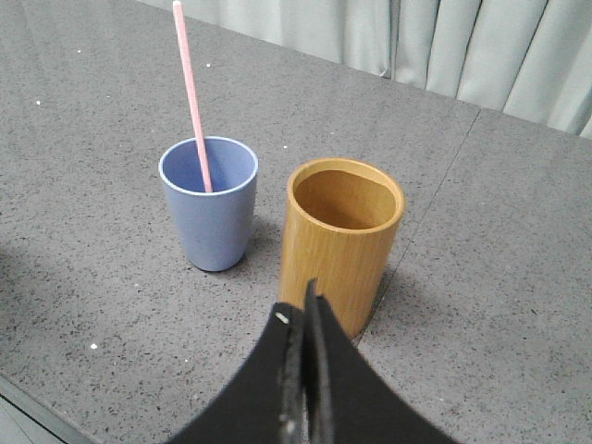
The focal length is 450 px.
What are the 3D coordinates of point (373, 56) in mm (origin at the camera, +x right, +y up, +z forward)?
(130, 250, 739)

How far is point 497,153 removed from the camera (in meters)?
0.606

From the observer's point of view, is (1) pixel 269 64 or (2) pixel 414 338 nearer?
(2) pixel 414 338

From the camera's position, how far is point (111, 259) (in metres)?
0.422

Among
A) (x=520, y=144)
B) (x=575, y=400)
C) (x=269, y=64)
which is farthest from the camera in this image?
(x=269, y=64)

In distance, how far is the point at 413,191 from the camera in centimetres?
53.4

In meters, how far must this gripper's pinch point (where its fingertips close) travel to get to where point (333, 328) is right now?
0.022

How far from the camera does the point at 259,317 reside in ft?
1.269

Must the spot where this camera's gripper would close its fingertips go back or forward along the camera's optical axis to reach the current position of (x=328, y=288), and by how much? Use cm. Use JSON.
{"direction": "forward", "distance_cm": 20.5}

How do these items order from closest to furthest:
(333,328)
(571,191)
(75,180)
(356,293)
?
1. (333,328)
2. (356,293)
3. (75,180)
4. (571,191)

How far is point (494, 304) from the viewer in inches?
16.43

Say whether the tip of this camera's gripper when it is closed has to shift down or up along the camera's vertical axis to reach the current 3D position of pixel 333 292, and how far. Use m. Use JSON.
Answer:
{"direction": "down", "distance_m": 0.026}

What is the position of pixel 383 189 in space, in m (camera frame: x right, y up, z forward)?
(0.066, 0.016, 0.333)

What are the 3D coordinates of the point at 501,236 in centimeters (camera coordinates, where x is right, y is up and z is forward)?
(22.2, -2.6, 48.7)

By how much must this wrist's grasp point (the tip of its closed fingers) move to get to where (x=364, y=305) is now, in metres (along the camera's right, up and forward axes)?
(0.052, -0.040, 0.232)

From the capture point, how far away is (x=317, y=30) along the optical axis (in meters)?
0.762

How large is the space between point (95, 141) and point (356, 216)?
1.176 ft

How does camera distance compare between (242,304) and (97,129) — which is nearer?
(242,304)

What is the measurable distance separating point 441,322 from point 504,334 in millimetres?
53

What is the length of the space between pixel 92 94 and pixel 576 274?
2.067 feet

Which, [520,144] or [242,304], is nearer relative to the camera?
[242,304]

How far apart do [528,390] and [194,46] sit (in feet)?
2.280

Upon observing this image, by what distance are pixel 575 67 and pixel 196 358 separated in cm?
60.6

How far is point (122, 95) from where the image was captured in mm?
643

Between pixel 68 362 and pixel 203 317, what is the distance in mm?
103

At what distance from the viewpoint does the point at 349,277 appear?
31.3cm

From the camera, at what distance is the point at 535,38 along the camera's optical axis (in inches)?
24.10
